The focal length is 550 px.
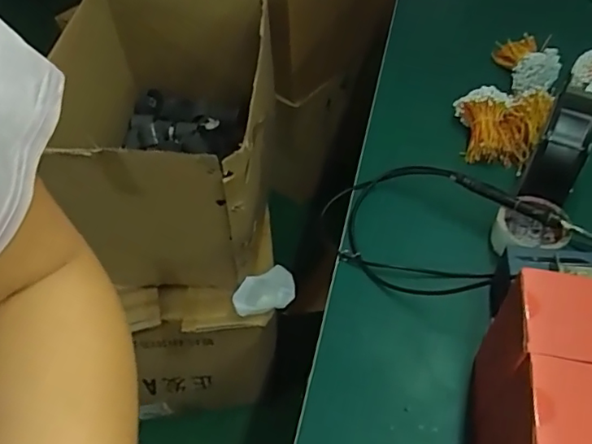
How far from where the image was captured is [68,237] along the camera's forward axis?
12.77 inches

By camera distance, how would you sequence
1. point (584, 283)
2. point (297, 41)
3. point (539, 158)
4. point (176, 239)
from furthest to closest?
1. point (297, 41)
2. point (176, 239)
3. point (539, 158)
4. point (584, 283)

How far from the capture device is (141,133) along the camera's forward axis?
4.196 feet

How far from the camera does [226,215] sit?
36.86 inches

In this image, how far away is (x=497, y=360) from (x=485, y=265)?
192mm

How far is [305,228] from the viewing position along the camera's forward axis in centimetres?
166.1

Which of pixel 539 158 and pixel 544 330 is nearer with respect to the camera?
pixel 544 330

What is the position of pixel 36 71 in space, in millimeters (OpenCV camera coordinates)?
(-129, -75, 269)

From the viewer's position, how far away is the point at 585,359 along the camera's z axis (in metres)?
0.436

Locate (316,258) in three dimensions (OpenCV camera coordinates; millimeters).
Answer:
(63, 109, 1679)

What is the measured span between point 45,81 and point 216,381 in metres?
1.047

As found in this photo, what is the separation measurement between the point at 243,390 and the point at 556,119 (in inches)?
34.89

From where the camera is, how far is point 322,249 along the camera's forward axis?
165.7 centimetres

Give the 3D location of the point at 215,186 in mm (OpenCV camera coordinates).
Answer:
(-128, -57, 871)

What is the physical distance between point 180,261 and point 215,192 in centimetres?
26.8

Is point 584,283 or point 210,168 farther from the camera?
point 210,168

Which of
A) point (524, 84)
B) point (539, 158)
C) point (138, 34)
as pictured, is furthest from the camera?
point (138, 34)

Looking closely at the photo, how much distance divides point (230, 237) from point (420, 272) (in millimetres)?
416

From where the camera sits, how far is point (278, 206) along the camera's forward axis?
1.666m

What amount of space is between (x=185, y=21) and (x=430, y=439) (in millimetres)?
937

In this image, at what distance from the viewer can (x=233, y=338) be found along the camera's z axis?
1.210 meters

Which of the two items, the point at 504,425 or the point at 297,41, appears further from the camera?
the point at 297,41

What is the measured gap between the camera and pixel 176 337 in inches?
44.41
